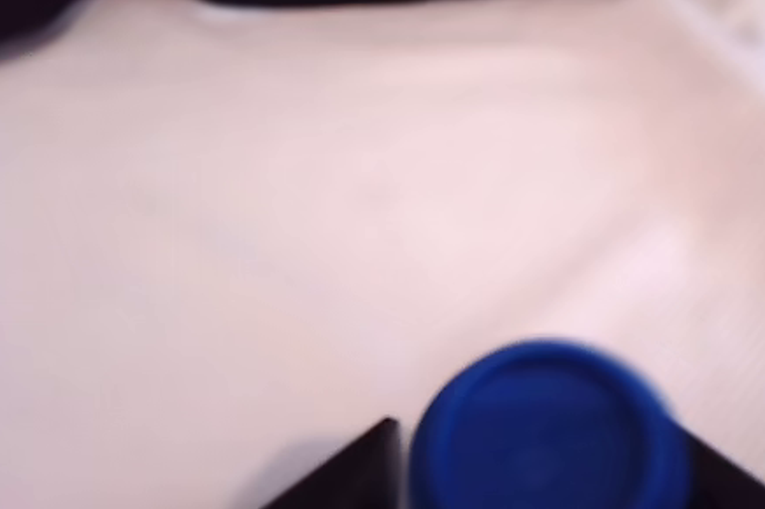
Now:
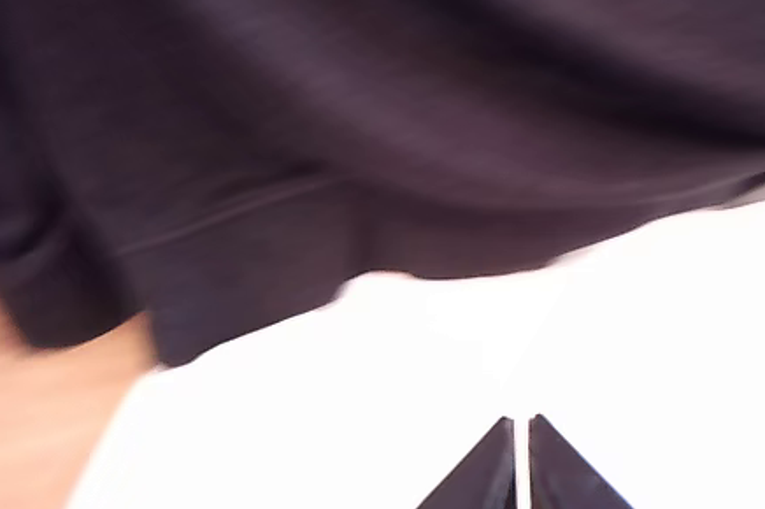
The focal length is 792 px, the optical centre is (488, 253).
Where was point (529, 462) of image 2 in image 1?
on the gripper
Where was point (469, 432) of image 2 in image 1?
[385, 342]
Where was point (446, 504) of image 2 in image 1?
on the gripper
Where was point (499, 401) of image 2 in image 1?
[446, 275]
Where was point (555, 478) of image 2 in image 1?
on the gripper
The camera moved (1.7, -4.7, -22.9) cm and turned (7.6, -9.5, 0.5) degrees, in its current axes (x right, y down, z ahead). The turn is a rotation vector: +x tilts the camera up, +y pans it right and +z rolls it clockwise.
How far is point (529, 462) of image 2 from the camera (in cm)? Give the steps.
In image 1: it moves with the camera, so can't triangulate
Depth ≈ 11.4 cm
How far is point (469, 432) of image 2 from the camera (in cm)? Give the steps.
In image 1: (385, 342)
Lens distortion: small
Corrected for the turn = (385, 342) rotated by (-7.6, 9.5, -0.5) degrees = (517, 450)
Shift in x = 517 − 469 = 48 px
Pixels from centre = 517 − 488 = 29 px
Depth = (focal length × move right − pixels from centre × move ahead) ÷ shift = (792 × 1.7 − 29 × (-22.9)) ÷ 48 = (1346.4 − (-664.1)) ÷ 48 = 2010.5 ÷ 48 = 41.9 cm
